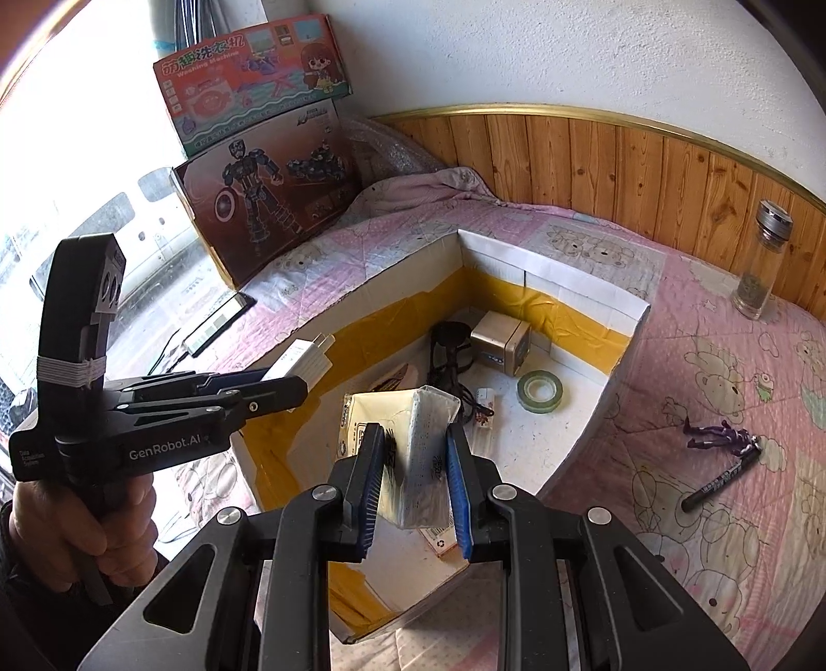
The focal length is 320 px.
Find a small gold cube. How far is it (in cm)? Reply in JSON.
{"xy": [499, 340], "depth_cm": 30.9}
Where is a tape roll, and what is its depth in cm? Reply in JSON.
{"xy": [540, 392], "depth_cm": 30.4}
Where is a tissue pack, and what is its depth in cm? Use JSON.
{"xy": [424, 454], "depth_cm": 11.1}
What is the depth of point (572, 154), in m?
0.464
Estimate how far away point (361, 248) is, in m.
0.618
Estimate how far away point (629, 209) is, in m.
0.459
